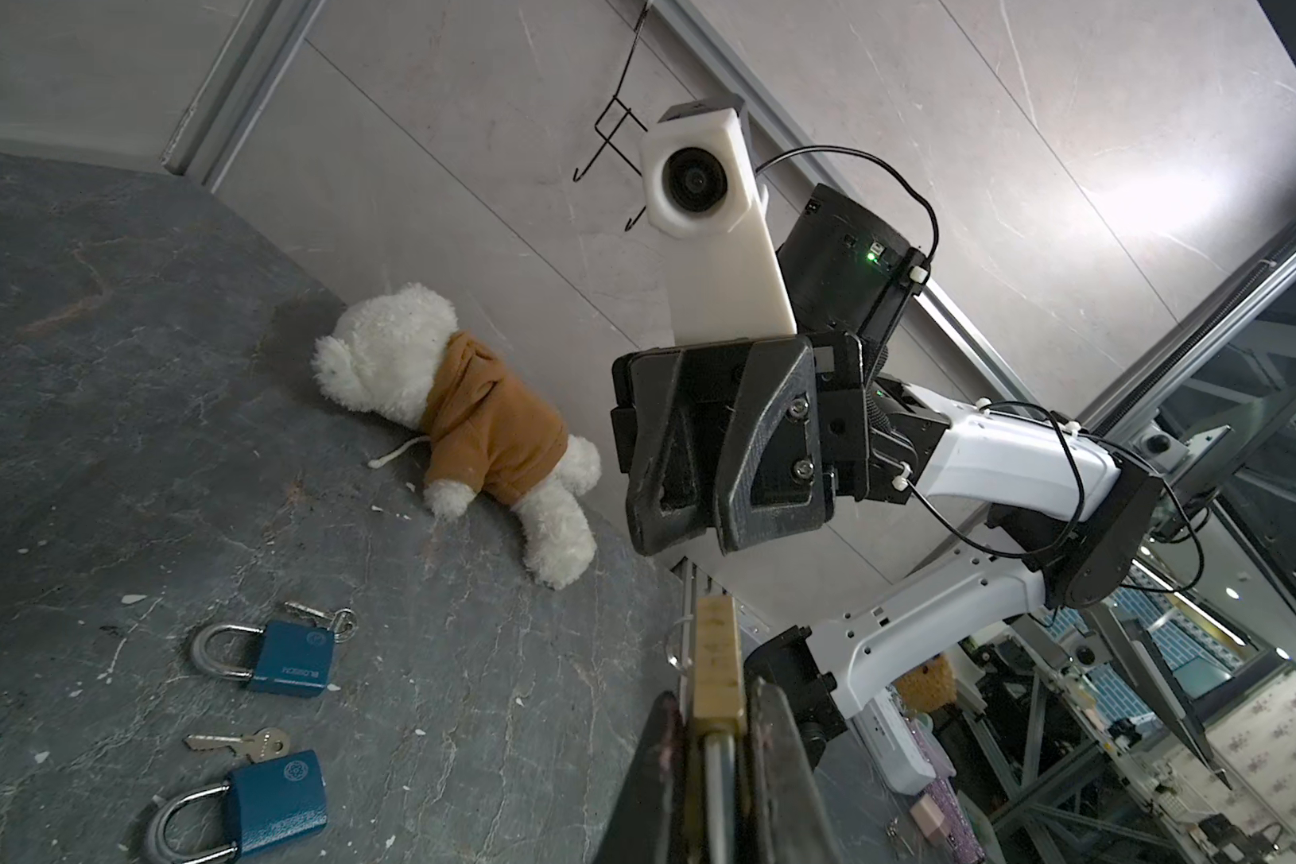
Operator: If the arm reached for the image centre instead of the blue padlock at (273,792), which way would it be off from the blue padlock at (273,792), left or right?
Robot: Right.
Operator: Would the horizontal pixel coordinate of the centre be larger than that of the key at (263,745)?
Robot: Yes.
